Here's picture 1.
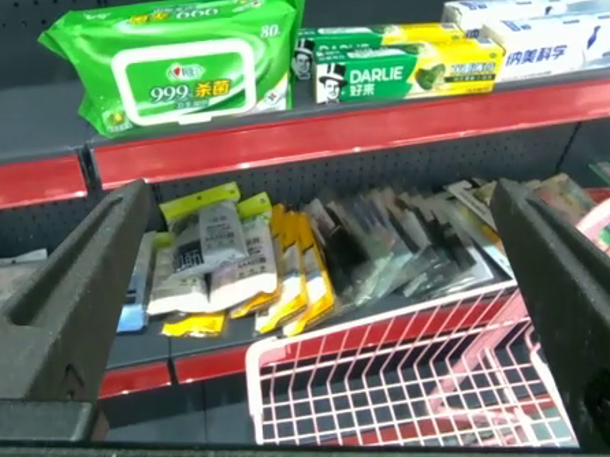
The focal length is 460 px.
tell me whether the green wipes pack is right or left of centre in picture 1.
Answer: left
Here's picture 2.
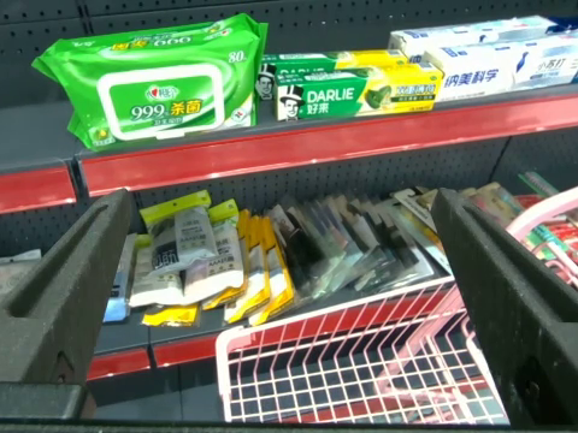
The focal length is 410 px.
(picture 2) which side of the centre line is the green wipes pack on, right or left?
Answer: left
